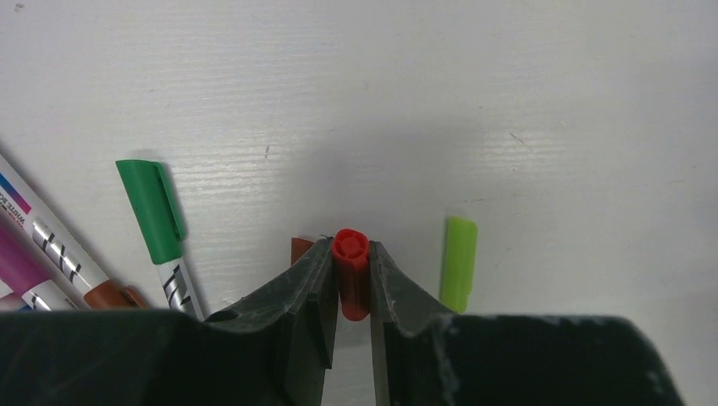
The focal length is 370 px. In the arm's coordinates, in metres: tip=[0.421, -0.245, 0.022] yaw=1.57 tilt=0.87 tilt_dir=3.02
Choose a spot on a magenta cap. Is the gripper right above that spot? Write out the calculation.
Magenta cap: pixel (23, 274)
Where the gripper would land: (352, 247)
Gap right in the image ~ -0.121 m
Gap up in the image ~ -0.008 m
Image right, in the arm's axes = (cos(yaw), sin(yaw)) = (cos(1.57), sin(1.57)) = (0.001, 1.000)
Image up, in the arm's axes = (-sin(yaw), cos(yaw)) = (-1.000, 0.001)
Move = gap right * image right + gap up * image up = -0.121 * (0.001, 1.000) + (-0.008) * (-1.000, 0.001) = (0.008, -0.121) m
Target = tip + move = (0.421, -0.245) + (0.008, -0.121) = (0.429, -0.366) m
Length of the move = sqrt(0.008**2 + (-0.121)**2) = 0.121 m
Lined up (within 0.02 m)? 0.121 >= 0.02, so no
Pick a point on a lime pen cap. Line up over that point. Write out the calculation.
Lime pen cap: pixel (143, 173)
Where the gripper would land: (352, 247)
Gap right in the image ~ -0.079 m
Gap up in the image ~ 0.029 m
Image right, in the arm's axes = (cos(yaw), sin(yaw)) = (cos(1.57), sin(1.57)) = (0.001, 1.000)
Image up, in the arm's axes = (-sin(yaw), cos(yaw)) = (-1.000, 0.001)
Move = gap right * image right + gap up * image up = -0.079 * (0.001, 1.000) + 0.029 * (-1.000, 0.001) = (-0.029, -0.079) m
Target = tip + move = (0.421, -0.245) + (-0.029, -0.079) = (0.392, -0.324) m
Length of the move = sqrt((-0.029)**2 + (-0.079)**2) = 0.084 m
Already lined up (within 0.02 m)? 0.084 >= 0.02, so no
